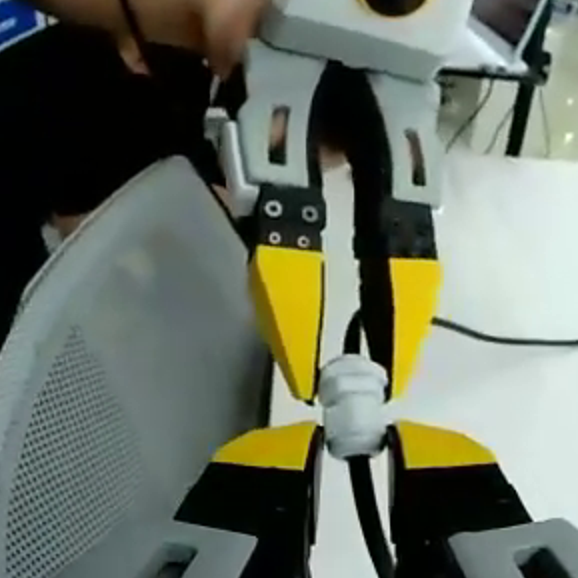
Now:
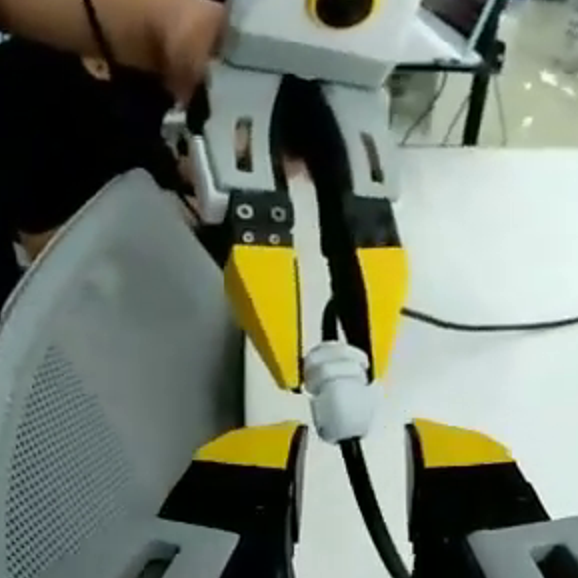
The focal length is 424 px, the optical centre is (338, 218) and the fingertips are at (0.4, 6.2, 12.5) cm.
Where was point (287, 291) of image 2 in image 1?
[310, 298]
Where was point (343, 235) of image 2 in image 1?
[377, 240]
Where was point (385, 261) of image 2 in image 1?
[416, 272]
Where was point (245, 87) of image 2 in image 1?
[284, 71]
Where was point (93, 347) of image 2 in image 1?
[117, 336]
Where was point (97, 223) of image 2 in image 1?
[133, 206]
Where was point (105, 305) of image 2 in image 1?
[133, 292]
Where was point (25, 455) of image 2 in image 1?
[35, 446]
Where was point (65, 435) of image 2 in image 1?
[79, 427]
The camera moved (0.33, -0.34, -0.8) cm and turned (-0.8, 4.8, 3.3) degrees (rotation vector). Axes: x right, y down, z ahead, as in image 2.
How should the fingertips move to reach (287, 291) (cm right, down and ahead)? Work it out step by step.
In image 1: (310, 298)
Lens distortion: small
With the camera's turn undone = (310, 298) rotated by (0.8, -4.8, -3.3) degrees = (279, 295)
Parallax in x = 279 − 287 = -8 px, too small to triangulate
Estimated depth ≈ 14.8 cm
Right of the camera = (x − centre x) × depth / focal length = (287 − 338) × 14.8 / 424 = -1.8 cm
Down from the camera = (y − centre y) × depth / focal length = (291 − 218) × 14.8 / 424 = 2.5 cm
From the fingertips = (right, down, depth) − fingertips = (-1.8, 2.5, 14.8) − (0.4, 6.2, 12.5) = (-2.2, -3.7, 2.3) cm
Would closing now pinch that exact spot? no
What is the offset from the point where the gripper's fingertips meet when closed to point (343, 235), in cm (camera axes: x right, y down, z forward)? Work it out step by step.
In image 1: (377, 240)
Lens distortion: small
With the camera's turn undone = (377, 240) rotated by (0.8, -4.8, -3.3) degrees = (342, 233)
Parallax in y = 233 − 235 = -2 px, too small to triangulate
Estimated depth ≈ 17.3 cm
Right of the camera = (x − centre x) × depth / focal length = (343 − 338) × 17.3 / 424 = 0.2 cm
Down from the camera = (y − centre y) × depth / focal length = (235 − 218) × 17.3 / 424 = 0.7 cm
From the fingertips = (right, down, depth) − fingertips = (0.2, 0.7, 17.3) − (0.4, 6.2, 12.5) = (-0.2, -5.5, 4.8) cm
Would closing now pinch that exact spot? no
